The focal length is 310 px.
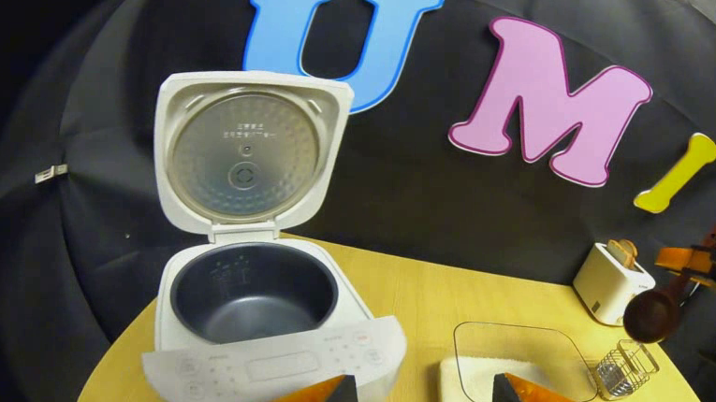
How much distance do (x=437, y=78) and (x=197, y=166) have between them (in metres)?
0.39

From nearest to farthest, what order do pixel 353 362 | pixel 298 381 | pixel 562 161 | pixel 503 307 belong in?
pixel 298 381 < pixel 353 362 < pixel 562 161 < pixel 503 307

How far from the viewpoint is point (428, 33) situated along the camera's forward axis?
415 millimetres

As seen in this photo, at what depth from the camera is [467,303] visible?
562 millimetres

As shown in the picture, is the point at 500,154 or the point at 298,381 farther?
the point at 500,154

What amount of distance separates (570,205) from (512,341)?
367 mm

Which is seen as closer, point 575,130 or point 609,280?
point 575,130

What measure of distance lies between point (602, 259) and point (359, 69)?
72.4cm

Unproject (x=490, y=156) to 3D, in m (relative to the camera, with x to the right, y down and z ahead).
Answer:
(0.237, -0.100, 0.508)

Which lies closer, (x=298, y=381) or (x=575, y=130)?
(x=298, y=381)

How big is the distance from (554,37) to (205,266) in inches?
26.13

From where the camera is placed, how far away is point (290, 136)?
0.38 meters

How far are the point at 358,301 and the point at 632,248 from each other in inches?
26.91

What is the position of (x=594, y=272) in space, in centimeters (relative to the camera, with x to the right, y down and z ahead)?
(59.1, 18.7, 56.2)

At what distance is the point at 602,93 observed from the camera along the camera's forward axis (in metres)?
0.39

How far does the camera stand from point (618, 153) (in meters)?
0.43

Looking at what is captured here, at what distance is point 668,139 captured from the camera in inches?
14.69

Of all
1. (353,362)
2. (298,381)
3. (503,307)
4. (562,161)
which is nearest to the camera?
(298,381)

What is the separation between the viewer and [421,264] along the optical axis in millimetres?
690

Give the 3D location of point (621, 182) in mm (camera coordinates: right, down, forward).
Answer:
(550, -74, 461)

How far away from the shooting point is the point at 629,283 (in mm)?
431

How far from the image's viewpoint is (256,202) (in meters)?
0.41

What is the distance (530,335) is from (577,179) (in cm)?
36.7
